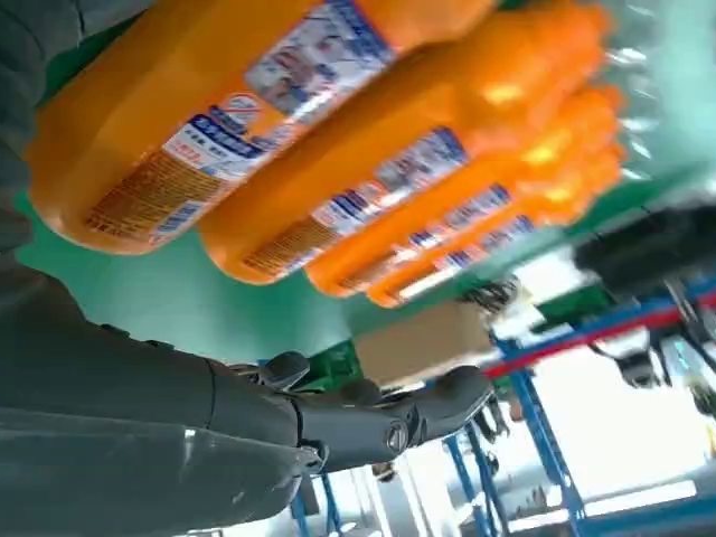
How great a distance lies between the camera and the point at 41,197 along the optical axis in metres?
0.23

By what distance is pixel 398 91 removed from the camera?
274 millimetres

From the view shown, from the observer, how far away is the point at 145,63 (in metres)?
0.20

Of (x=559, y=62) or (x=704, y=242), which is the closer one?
(x=559, y=62)

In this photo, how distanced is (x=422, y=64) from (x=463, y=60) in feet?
0.08

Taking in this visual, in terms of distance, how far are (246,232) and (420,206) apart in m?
0.14

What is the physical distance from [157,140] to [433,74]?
0.15 m

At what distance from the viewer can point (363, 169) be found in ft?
0.97

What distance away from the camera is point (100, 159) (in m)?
0.22

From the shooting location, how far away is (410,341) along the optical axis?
3.153ft

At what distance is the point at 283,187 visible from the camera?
1.002 feet

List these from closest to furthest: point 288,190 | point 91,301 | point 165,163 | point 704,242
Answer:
point 165,163, point 288,190, point 91,301, point 704,242

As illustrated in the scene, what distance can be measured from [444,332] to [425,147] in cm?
68.3

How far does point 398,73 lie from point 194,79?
0.407ft

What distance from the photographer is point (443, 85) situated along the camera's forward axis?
0.26 meters

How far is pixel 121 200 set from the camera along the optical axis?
23.6 cm

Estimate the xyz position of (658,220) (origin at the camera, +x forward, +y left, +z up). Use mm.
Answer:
(802, -505, 80)

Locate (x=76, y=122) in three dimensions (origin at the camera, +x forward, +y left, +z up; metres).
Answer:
(0.217, 0.126, 0.065)

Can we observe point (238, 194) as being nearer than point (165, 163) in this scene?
No

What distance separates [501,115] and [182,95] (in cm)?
16.7

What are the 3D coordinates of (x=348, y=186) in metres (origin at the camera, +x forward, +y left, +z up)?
(0.303, 0.006, 0.051)

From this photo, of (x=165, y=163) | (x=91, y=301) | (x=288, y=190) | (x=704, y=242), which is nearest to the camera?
(x=165, y=163)

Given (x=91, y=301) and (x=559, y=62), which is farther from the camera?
(x=91, y=301)
